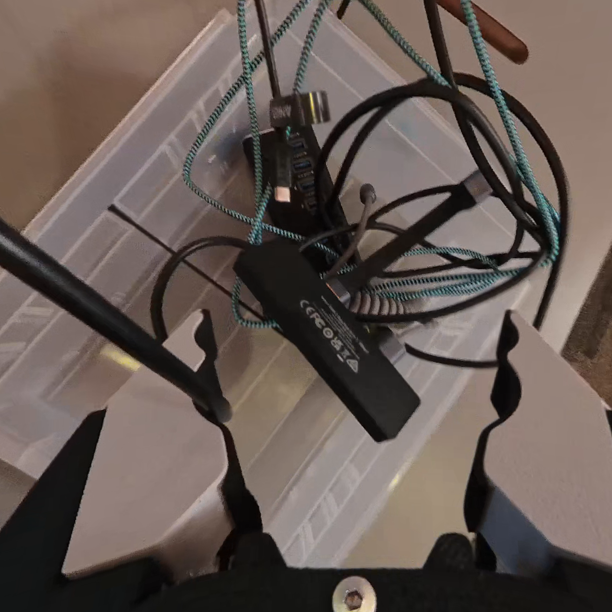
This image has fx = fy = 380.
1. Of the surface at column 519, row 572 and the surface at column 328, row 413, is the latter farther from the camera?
Yep.
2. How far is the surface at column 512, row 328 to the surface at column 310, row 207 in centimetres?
19.0 centimetres.
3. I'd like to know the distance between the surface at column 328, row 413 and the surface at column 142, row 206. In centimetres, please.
18.8 centimetres.
